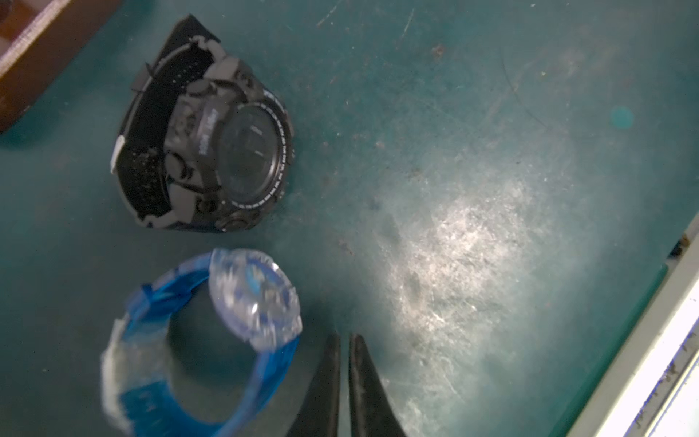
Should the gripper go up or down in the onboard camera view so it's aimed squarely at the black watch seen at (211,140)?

To point right at the black watch seen at (211,140), the image-frame shift for the gripper is up.

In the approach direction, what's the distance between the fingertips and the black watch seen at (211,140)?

The black watch seen at (211,140) lies ahead of the gripper tips, along the gripper axis, by 13 mm.

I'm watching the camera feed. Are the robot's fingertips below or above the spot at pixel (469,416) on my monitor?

In the image, the robot's fingertips are above the spot at pixel (469,416).

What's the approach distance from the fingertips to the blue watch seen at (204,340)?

The remaining forward travel before the fingers are even with the blue watch seen at (204,340) is 14 mm.

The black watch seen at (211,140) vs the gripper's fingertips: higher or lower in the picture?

In the picture, the black watch seen at (211,140) appears higher than the gripper's fingertips.

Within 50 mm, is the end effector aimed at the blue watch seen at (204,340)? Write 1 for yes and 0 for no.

0

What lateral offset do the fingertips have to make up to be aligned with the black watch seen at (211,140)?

Lining my fingers up with the black watch seen at (211,140) takes a sideways move of 40 mm left.

